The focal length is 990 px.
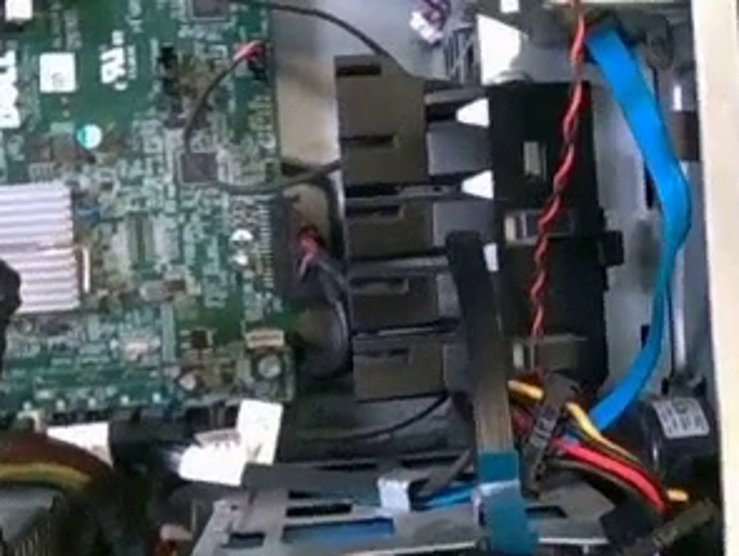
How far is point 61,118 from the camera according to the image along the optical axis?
0.36m

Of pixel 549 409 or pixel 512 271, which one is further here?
pixel 512 271

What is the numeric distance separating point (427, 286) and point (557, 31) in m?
0.08

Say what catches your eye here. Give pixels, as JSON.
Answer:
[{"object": "blue cable", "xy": [670, 201]}, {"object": "twisted red-and-black wire", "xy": [567, 149]}]

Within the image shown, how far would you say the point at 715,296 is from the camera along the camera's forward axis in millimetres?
214

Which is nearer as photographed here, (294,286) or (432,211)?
(432,211)

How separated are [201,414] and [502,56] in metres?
0.16

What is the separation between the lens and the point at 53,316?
1.175 ft

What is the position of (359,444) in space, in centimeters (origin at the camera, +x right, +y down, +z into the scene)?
(-0.3, 5.7, 33.9)

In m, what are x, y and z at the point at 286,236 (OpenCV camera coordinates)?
(-0.029, -0.015, 0.359)

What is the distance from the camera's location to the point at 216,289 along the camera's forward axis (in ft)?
1.19

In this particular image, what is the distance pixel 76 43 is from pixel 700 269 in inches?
9.48

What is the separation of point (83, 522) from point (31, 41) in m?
0.17

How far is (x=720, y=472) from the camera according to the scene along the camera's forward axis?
0.704 feet

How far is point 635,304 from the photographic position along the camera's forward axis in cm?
27.6

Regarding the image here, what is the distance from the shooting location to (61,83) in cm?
36.0

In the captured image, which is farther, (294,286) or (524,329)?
(294,286)

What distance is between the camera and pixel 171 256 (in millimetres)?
361
